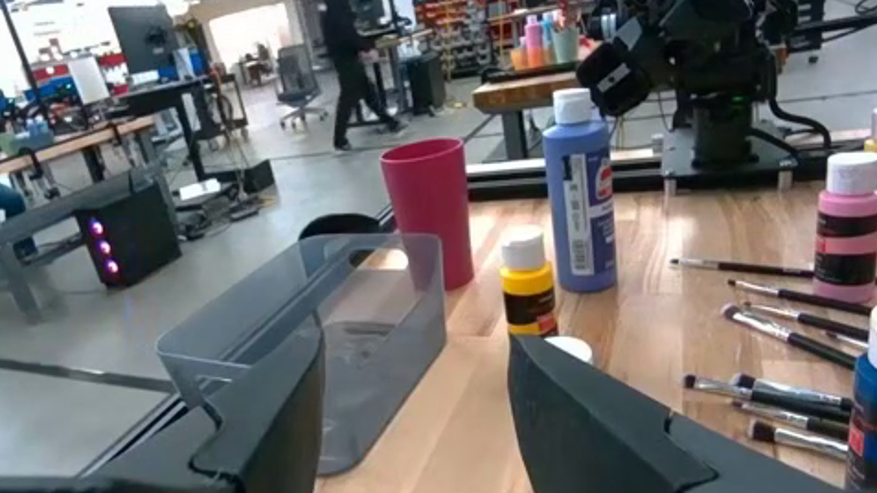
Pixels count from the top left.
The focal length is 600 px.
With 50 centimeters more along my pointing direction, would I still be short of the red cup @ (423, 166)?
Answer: No
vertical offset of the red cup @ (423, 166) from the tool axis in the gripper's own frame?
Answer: The gripper should go 3.8 centimeters down.
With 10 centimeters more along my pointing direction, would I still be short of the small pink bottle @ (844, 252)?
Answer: Yes
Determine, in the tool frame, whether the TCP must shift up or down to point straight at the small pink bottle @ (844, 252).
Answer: The gripper should go down.
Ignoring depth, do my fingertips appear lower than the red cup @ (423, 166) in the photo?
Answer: Yes.
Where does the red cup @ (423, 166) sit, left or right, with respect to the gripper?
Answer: Confirmed: right.
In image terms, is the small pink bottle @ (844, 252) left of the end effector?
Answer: No
